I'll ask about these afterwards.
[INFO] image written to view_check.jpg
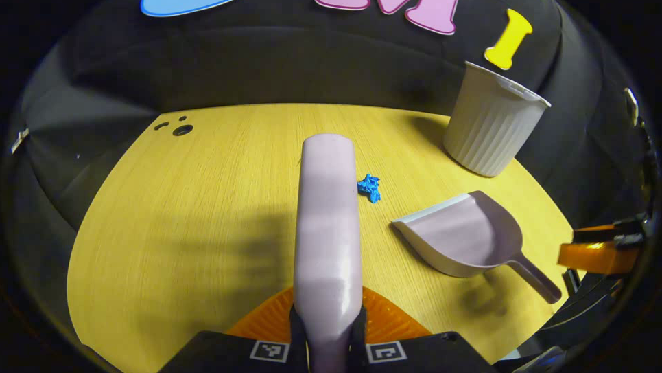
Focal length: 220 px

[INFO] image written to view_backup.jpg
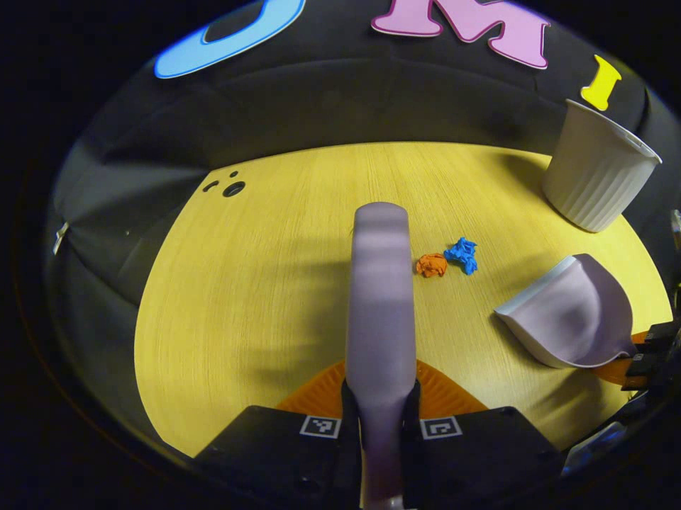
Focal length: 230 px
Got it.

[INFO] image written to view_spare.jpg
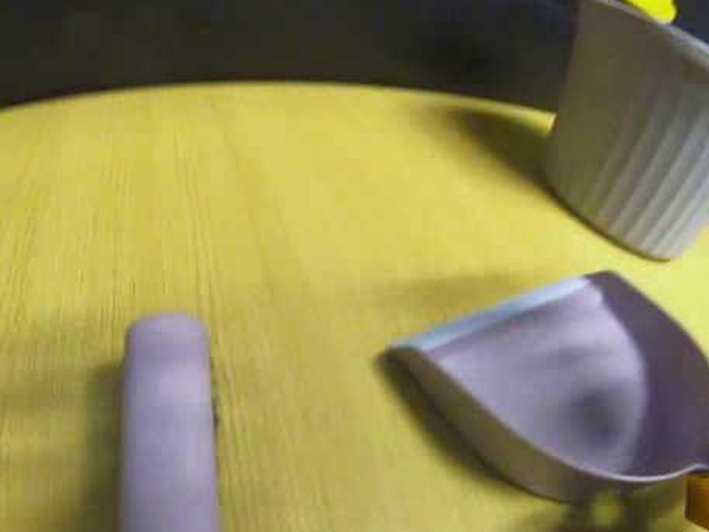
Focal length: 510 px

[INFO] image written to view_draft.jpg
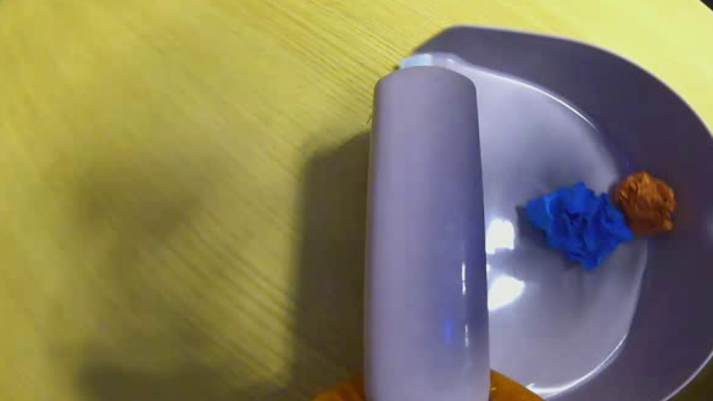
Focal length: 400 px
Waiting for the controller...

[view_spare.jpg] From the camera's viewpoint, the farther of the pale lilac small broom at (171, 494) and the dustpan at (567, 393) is the dustpan.
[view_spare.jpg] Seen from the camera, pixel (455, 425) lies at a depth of 25.0 centimetres.
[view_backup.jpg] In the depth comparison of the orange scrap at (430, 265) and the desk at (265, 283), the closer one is the orange scrap.
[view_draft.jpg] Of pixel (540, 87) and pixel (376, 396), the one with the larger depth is pixel (540, 87).
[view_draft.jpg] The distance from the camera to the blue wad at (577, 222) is 16.9 centimetres.
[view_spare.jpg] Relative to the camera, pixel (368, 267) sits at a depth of 32.9 centimetres.
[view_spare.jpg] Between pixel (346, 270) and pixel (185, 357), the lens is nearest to pixel (185, 357).
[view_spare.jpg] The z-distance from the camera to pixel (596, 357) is 29.7 centimetres.
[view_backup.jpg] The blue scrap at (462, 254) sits 24.7 centimetres from the camera.
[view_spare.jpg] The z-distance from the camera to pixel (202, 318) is 26.8 centimetres.
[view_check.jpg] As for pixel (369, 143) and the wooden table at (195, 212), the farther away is pixel (369, 143).
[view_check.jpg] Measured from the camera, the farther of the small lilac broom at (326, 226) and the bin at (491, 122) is the bin.
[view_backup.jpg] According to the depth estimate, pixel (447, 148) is 41.9 centimetres from the camera.
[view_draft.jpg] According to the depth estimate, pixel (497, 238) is 17.9 centimetres from the camera.
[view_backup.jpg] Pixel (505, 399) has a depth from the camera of 14.3 centimetres.
